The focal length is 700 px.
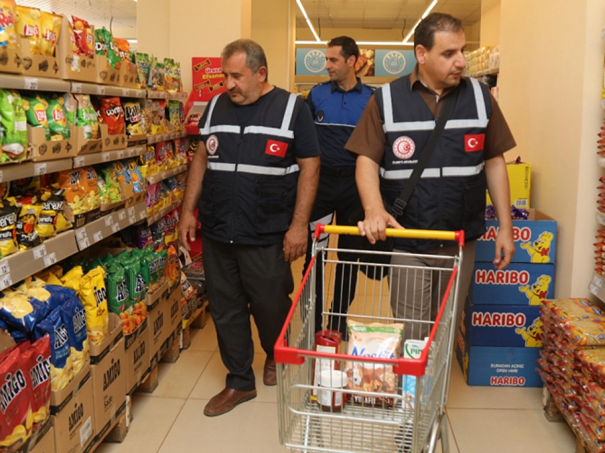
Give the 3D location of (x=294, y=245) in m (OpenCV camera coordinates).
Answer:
(-0.04, 0.10, 3.58)

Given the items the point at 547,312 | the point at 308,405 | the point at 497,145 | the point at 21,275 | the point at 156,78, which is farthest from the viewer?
the point at 156,78

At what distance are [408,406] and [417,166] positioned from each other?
1162mm

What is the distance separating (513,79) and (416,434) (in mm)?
3940

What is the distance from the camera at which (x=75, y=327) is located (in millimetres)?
2785

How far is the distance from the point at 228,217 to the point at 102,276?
686mm

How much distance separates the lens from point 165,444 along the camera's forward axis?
3305 millimetres

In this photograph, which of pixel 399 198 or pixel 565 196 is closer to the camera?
pixel 399 198

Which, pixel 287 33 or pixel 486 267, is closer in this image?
pixel 486 267

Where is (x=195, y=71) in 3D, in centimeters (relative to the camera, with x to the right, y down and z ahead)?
(-79, -115, 518)

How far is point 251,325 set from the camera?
16.9ft

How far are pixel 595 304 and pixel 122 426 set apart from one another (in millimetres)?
2535

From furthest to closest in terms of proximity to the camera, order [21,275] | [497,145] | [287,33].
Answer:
[287,33], [497,145], [21,275]

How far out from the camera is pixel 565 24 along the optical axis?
389 centimetres

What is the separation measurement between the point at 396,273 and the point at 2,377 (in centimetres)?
164

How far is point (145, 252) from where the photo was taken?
3.86 metres

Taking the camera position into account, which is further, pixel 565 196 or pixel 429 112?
pixel 565 196

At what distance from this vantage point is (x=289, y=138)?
11.5 feet

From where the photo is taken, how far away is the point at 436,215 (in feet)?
9.57

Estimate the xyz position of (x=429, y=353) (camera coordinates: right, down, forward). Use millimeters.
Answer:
(368, 370, 2033)

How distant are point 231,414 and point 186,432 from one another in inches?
11.7

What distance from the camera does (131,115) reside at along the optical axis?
384cm

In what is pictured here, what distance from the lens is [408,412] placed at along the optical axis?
2.03 meters
